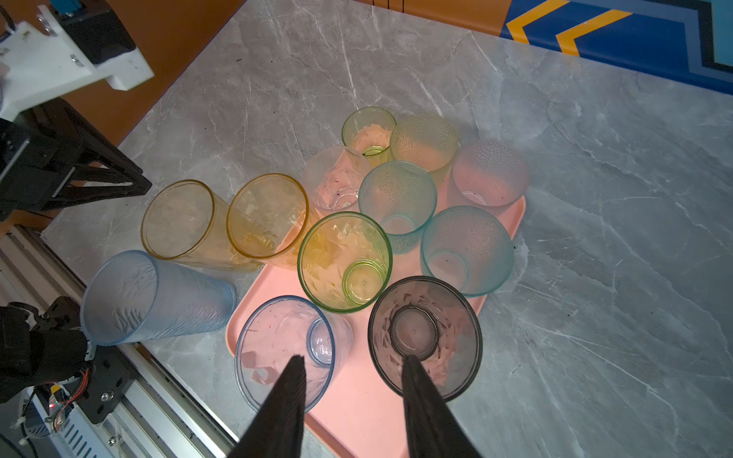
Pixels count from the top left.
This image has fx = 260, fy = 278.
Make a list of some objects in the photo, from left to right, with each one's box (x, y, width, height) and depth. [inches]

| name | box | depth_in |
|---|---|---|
| clear blue cup | [81, 250, 155, 96] | 11.4 |
| pink tray | [226, 197, 300, 261] | 11.9 |
| clear blue cup | [359, 161, 78, 93] | 10.2 |
| clear blue cup | [420, 206, 94, 91] | 9.2 |

